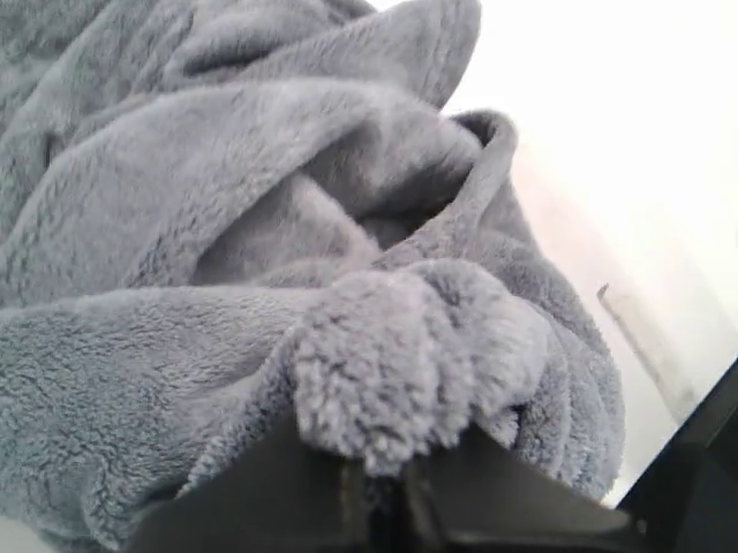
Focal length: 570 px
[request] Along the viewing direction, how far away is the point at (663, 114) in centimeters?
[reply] 35.9
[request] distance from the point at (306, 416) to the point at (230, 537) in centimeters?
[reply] 2.9
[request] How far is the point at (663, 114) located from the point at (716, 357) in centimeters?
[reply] 15.4
